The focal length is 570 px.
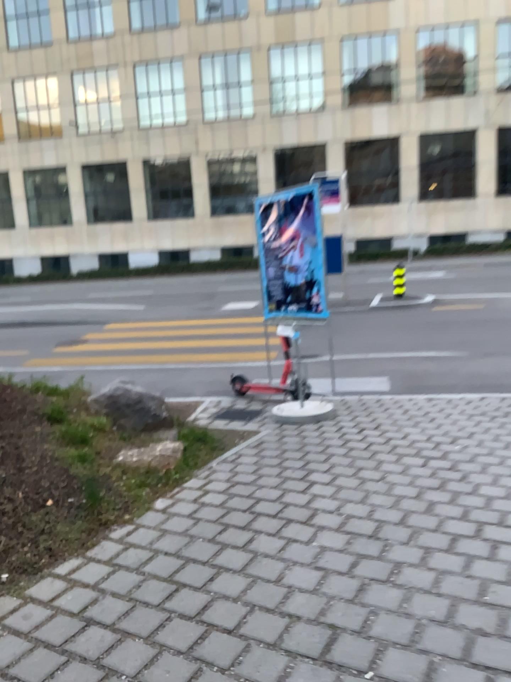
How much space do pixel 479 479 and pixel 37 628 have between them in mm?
2765

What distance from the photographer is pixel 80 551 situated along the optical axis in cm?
306

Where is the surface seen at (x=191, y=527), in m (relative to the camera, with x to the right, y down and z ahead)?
(-0.36, 1.11, 3.28)

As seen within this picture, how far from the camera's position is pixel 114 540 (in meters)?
3.16

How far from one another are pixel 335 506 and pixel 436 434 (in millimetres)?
1674

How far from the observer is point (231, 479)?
156 inches

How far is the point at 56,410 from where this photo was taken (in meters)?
4.52

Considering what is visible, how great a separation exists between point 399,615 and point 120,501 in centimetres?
182

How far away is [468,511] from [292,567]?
1173mm

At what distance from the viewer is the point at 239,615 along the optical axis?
2.48m

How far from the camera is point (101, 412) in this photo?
469cm

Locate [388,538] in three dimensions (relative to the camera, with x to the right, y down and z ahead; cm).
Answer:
(72, 109, 306)

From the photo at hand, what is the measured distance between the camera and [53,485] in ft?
11.7

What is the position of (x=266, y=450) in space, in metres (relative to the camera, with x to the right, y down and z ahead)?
(0.09, 0.94, 4.61)

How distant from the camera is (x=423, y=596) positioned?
2523 mm

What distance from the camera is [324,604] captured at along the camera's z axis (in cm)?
252

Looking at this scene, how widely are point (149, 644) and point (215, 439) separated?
2604mm
